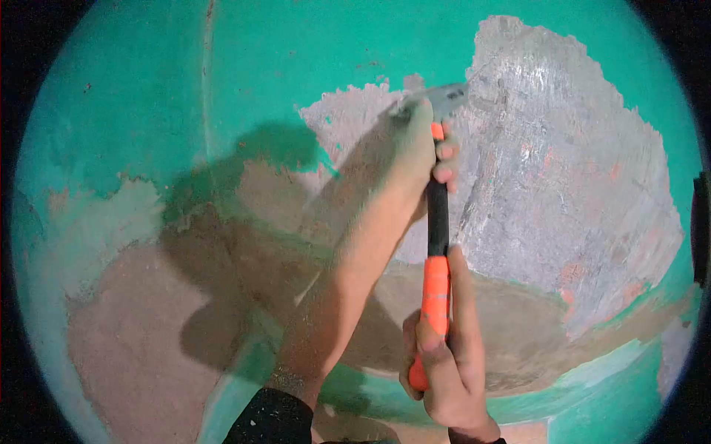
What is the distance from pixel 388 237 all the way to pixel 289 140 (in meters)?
0.224

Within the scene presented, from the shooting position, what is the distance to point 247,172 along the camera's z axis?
37.0 centimetres

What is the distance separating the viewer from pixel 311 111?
0.288 meters

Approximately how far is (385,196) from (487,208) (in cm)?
20.2

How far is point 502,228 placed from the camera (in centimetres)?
31.6

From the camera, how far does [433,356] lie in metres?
0.140

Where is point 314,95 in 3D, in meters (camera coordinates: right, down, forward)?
(-0.064, -0.189, 0.274)

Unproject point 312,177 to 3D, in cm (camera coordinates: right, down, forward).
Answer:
(-7.6, -8.4, 35.0)

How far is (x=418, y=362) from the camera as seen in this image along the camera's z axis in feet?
0.492

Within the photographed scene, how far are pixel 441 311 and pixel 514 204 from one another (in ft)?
0.771

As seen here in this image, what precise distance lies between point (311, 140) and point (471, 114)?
22.6cm

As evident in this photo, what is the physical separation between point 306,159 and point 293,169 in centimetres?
3.0

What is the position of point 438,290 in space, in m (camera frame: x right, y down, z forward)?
(0.062, 0.048, 0.170)

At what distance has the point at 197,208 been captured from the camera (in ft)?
1.223

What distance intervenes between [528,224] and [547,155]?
12.0 cm

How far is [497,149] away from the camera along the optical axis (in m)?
0.255

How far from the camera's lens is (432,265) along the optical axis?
177mm

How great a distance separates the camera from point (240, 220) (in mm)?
440
